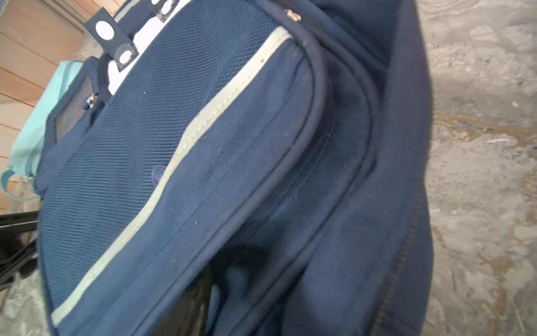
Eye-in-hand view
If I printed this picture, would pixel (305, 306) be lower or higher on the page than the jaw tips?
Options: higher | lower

lower

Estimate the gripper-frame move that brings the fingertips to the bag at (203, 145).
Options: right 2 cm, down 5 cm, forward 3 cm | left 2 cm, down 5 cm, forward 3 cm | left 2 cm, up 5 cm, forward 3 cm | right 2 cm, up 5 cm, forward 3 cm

left 2 cm, up 5 cm, forward 3 cm

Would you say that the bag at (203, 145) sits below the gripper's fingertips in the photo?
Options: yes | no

no

